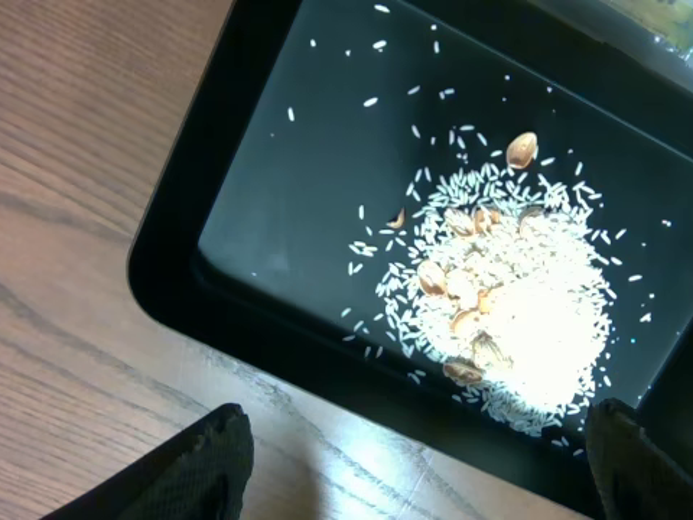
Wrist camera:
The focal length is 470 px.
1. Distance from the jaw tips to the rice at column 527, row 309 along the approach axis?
13.8 centimeters
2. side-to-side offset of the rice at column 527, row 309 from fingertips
Right by 5.9 centimeters
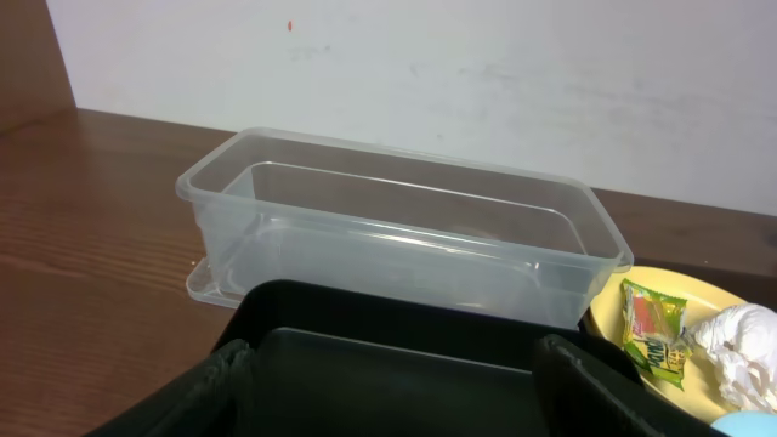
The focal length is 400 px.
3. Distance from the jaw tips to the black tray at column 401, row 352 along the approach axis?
15.4 centimeters
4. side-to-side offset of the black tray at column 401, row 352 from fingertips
Right by 0.8 centimeters
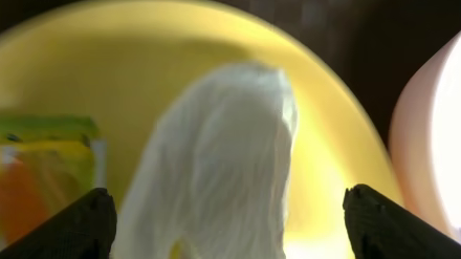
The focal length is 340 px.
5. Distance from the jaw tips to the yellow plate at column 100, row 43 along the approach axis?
6.1 centimeters
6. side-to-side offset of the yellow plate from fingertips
Left by 5.1 centimeters
